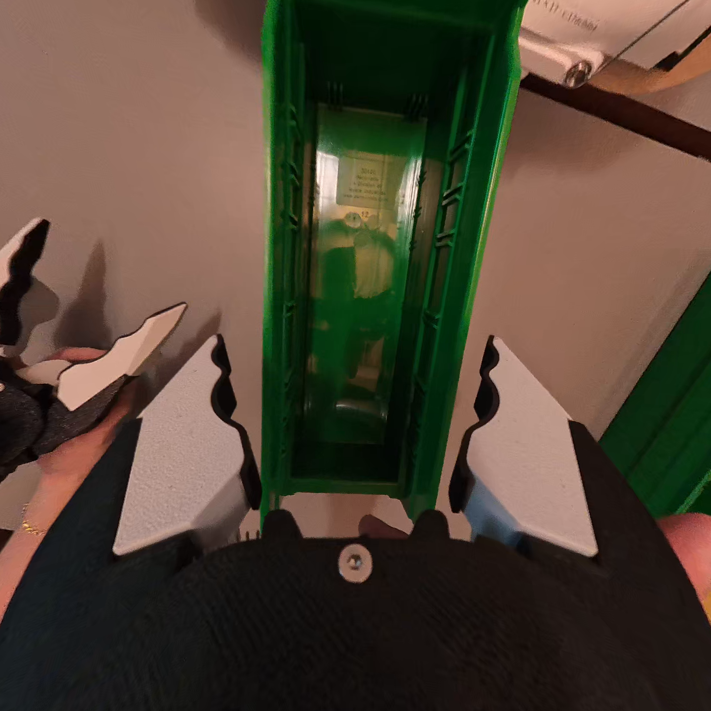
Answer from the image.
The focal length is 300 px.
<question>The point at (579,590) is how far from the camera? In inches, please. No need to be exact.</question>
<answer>Roughly 2in from the viewpoint.</answer>
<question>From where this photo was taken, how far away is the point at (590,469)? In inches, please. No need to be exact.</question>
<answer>Maybe 3in.</answer>
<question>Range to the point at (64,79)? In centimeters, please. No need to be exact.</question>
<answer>That's 24cm.</answer>
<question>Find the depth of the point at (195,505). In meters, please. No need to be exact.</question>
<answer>About 0.06m.</answer>
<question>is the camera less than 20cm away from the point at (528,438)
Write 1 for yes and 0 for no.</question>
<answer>1</answer>
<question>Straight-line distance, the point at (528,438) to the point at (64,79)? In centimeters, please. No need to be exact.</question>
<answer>Best guess: 40cm.</answer>
